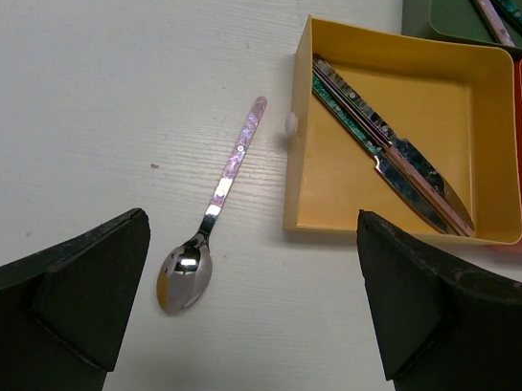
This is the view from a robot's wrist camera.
remaining stroke from fingertips to the pink-handled spoon @ (223, 190) (inches) ... 5.0
lateral correction for the pink-handled spoon @ (223, 190) (inches; count right as positive) ... -1.3
forward reach from the jaw tips to the yellow tray @ (498, 149) (inches) ... 6.3
the yellow tray @ (498, 149) sideways correction (inches; count right as positive) ... +8.8
